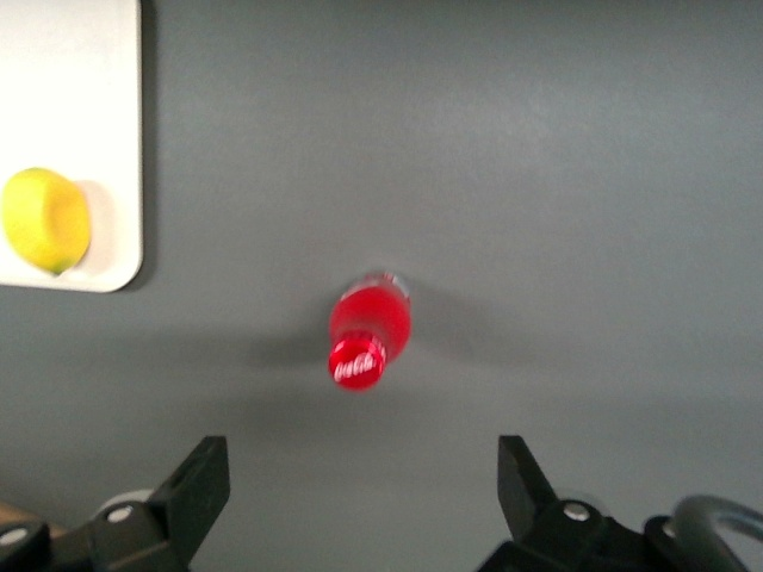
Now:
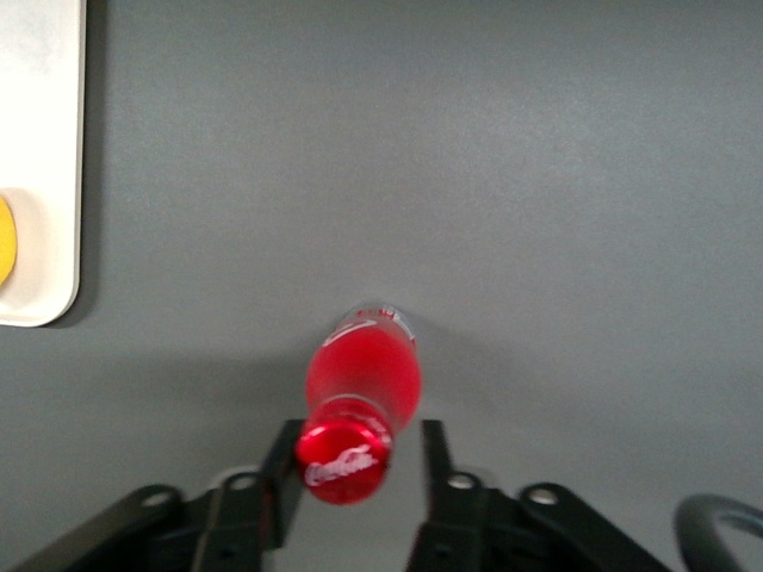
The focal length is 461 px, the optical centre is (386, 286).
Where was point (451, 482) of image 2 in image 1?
on the gripper
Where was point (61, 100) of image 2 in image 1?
[121, 107]
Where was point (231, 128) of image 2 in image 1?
[261, 129]
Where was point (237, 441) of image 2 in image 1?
[271, 380]
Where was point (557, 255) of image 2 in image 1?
[524, 231]
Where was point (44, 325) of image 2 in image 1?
[115, 291]
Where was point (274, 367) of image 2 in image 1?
[299, 322]
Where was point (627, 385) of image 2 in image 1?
[579, 334]
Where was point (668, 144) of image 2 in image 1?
[614, 140]
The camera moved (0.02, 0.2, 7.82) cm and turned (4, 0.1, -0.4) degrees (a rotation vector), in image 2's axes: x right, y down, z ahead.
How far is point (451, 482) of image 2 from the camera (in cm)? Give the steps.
In image 1: it moves with the camera, so can't triangulate
Estimated depth ≈ 10.9 cm
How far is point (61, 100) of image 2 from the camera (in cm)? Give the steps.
In image 1: (121, 107)
Lens distortion: small
Without the rotation = (121, 107) rotated by (-4, -0.1, 0.4) degrees = (127, 141)
Parallax in x = 127 − 61 = 66 px
Pixels from centre = 127 − 386 = -259 px
Depth = (focal length × move right − pixels from centre × move ahead) ÷ parallax = (461 × 0.02 − (-259) × 7.82) ÷ 66 = (9.22 − (-2025.38)) ÷ 66 = 2034.6 ÷ 66 = 30.8 cm
